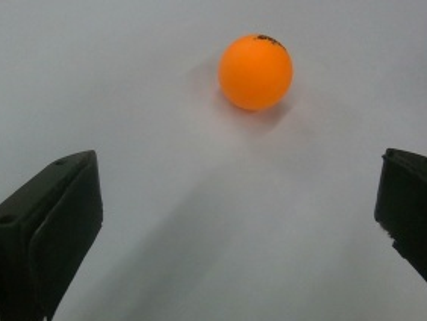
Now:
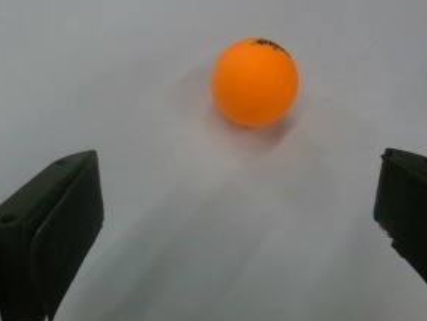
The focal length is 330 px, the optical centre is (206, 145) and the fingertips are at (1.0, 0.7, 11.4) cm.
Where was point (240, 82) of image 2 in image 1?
[244, 71]
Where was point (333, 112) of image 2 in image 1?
[324, 100]
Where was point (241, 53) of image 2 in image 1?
[245, 47]
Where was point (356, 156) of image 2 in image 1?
[344, 138]
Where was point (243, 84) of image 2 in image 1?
[246, 72]
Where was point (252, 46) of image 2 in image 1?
[254, 41]
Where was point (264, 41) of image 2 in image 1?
[264, 37]
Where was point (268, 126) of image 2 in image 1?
[268, 109]
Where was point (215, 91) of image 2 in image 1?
[222, 81]
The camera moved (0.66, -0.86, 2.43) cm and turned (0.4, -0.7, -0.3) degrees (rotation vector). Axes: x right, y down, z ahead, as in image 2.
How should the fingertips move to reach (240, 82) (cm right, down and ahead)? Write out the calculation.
Match in image 1: (244, 71)
Lens distortion: small
With the camera's turn undone = (244, 71) rotated by (-0.4, 0.7, 0.3) degrees = (248, 74)
Shift in x = 248 - 240 = 8 px, too small to triangulate
Depth by eye ≈ 13.8 cm
Right of the camera = (x - centre x) * depth / focal length = (240 - 206) * 13.8 / 330 = 1.4 cm
Down from the camera = (y - centre y) * depth / focal length = (82 - 145) * 13.8 / 330 = -2.6 cm
From the fingertips = (right, down, depth) - fingertips = (1.4, -2.6, 13.8) - (1.0, 0.7, 11.4) = (0.4, -3.3, 2.4) cm
Would the fingertips close on that exact spot? no
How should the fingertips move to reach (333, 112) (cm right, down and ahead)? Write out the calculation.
Match in image 1: (324, 100)
Lens distortion: small
With the camera's turn undone = (324, 100) rotated by (-0.4, 0.7, 0.3) degrees = (329, 103)
Shift in y = 103 - 112 = -9 px, too small to triangulate
Depth by eye ≈ 17.7 cm
Right of the camera = (x - centre x) * depth / focal length = (333 - 206) * 17.7 / 330 = 6.8 cm
Down from the camera = (y - centre y) * depth / focal length = (112 - 145) * 17.7 / 330 = -1.8 cm
From the fingertips = (right, down, depth) - fingertips = (6.8, -1.8, 17.7) - (1.0, 0.7, 11.4) = (5.8, -2.5, 6.3) cm
Would the fingertips close on that exact spot? no
